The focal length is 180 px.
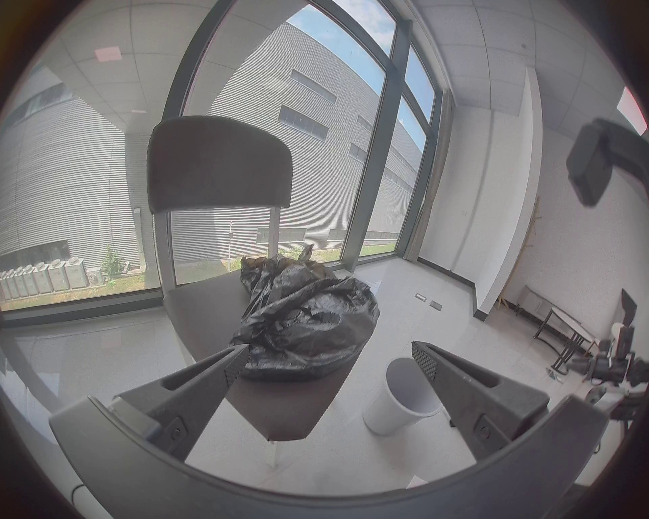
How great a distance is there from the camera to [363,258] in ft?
6.673

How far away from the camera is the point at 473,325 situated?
124.2 centimetres

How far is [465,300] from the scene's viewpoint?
5.737 feet

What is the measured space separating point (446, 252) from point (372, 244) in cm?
149.4

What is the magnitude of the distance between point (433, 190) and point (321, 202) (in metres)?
2.090

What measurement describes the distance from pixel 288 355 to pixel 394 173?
221.8cm

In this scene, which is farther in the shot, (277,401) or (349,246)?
(349,246)

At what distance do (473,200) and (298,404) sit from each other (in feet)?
10.688

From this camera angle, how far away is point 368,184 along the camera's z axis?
147.6 cm

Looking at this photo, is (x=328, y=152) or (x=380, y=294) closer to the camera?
(x=328, y=152)

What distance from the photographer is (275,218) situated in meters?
0.572

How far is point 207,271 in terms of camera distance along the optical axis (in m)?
0.894

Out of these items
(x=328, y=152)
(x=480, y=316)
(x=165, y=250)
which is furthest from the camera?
(x=480, y=316)

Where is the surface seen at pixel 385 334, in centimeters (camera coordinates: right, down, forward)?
(37.1, 44.9, 98.7)

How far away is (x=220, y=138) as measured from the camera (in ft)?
0.929

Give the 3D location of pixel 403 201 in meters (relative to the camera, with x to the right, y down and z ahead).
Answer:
(1.172, -0.869, 2.384)

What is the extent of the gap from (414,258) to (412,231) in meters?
0.456

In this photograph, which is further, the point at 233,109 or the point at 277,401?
the point at 233,109

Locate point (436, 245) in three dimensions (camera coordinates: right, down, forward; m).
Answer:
(1.895, -0.255, 2.660)

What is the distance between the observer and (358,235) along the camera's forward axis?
1621mm

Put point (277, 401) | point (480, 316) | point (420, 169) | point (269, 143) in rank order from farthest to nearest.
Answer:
point (420, 169), point (480, 316), point (269, 143), point (277, 401)

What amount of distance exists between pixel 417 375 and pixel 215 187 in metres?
0.835

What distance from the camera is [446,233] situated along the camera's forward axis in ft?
8.273
